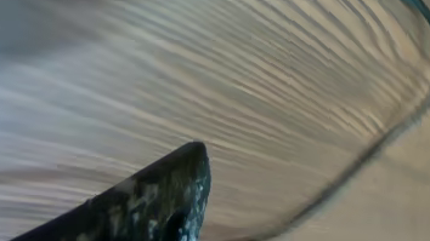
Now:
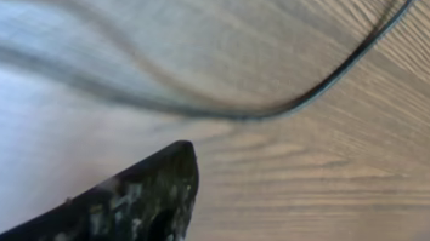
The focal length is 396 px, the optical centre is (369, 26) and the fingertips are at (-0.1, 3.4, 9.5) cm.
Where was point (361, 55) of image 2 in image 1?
[369, 159]
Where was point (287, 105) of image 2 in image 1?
[296, 215]
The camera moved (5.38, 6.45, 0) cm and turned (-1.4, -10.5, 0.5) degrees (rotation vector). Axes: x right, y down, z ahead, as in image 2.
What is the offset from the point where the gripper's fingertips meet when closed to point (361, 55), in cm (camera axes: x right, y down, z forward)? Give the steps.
In image 1: (369, 159)
Lens distortion: small
With the camera's turn undone = (369, 159) rotated by (1.4, 10.5, -0.5) degrees = (443, 150)
Parallax in y = 150 - 55 = 95 px
Pixels from centre = 150 - 26 = 124 px
Depth = (focal length * move down - pixels from centre * move ahead) / parallax = (396 * 6.45 - 124 * 0) / 95 = (2554.2 - 0) / 95 = 2554.2 / 95 = 26.9 cm
Right of the camera = (x - centre x) * depth / focal length = (361 - 369) * 26.9 / 396 = -0.5 cm
Down from the camera = (y - centre y) * depth / focal length = (55 - 26) * 26.9 / 396 = 2.0 cm
Offset = (right, down, depth) - fingertips = (-0.5, 2.0, 26.9) - (-0.1, 3.4, 9.5) = (-0.4, -1.4, 17.4) cm
Is that point where the fingertips would close? no
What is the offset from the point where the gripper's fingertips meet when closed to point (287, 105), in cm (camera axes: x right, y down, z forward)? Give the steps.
In image 1: (296, 215)
Lens distortion: small
With the camera's turn undone = (296, 215) rotated by (1.4, 10.5, -0.5) degrees = (371, 201)
Parallax in y = 201 - 105 = 96 px
Pixels from centre = 201 - 26 = 175 px
Depth = (focal length * move down - pixels from centre * move ahead) / parallax = (396 * 6.45 - 175 * 0) / 96 = (2554.2 - 0) / 96 = 2554.2 / 96 = 26.6 cm
Right of the camera = (x - centre x) * depth / focal length = (287 - 369) * 26.6 / 396 = -5.5 cm
Down from the camera = (y - centre y) * depth / focal length = (105 - 26) * 26.6 / 396 = 5.3 cm
Offset = (right, down, depth) - fingertips = (-5.5, 5.3, 26.6) - (-0.1, 3.4, 9.5) = (-5.4, 1.9, 17.1) cm
Is that point where the fingertips would close? no
